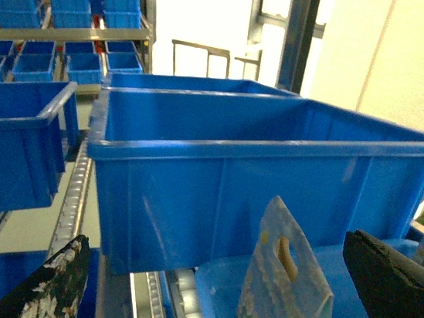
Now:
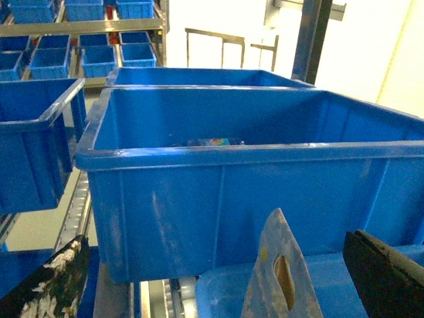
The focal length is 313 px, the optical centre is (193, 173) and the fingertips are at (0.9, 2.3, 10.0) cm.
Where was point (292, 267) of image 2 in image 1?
[293, 245]
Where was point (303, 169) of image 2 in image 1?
[295, 165]
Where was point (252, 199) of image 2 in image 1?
[250, 192]
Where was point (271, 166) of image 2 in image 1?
[267, 161]
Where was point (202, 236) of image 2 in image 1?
[202, 228]
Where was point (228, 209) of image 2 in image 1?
[228, 201]
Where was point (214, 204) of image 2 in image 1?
[214, 196]
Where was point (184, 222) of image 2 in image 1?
[186, 214]
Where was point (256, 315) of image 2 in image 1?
[257, 295]
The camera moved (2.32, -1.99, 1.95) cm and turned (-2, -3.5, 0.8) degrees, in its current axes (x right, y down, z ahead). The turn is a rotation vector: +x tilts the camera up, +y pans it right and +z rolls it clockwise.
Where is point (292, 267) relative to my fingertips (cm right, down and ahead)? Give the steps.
Same point in image 1: (293, 245)
Lens distortion: small
With the camera's turn undone = (293, 245) rotated by (2, 3.5, -0.8) degrees = (315, 233)
Shift in y = 233 − 267 = -34 px
Pixels from centre = 233 − 173 = 60 px
Depth = (focal length × move down − pixels from centre × move ahead) ÷ shift = (313 × (-1.99) − 60 × 1.95) ÷ (-34) = (-622.87 − 117) ÷ (-34) = -739.87 ÷ (-34) = 21.8 cm
Right of the camera ≈ 6.9 cm
Down from the camera ≈ 6.7 cm
From the fingertips = (right, down, depth) − fingertips = (6.9, 6.7, 21.8) − (0.9, 2.3, 10.0) = (6.0, 4.4, 11.8) cm
Between the fingers? no
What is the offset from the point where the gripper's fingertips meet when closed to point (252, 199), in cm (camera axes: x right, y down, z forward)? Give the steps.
Same point in image 1: (250, 192)
Lens distortion: small
With the camera's turn undone = (250, 192) rotated by (2, 3.5, -0.8) degrees = (270, 180)
Shift in y = 180 − 199 = -19 px
Pixels from centre = 180 − 173 = 7 px
Depth = (focal length × move down − pixels from centre × move ahead) ÷ shift = (313 × (-1.99) − 7 × 1.95) ÷ (-19) = (-622.87 − 13.65) ÷ (-19) = -636.52 ÷ (-19) = 33.5 cm
Right of the camera = (x − centre x) × depth ÷ focal length = (252 − 193) × 33.5 ÷ 313 = 6.3 cm
Down from the camera = (y − centre y) × depth ÷ focal length = (199 − 173) × 33.5 ÷ 313 = 2.8 cm
From the fingertips = (right, down, depth) − fingertips = (6.3, 2.8, 33.5) − (0.9, 2.3, 10.0) = (5.4, 0.5, 23.5) cm
Between the fingers? no
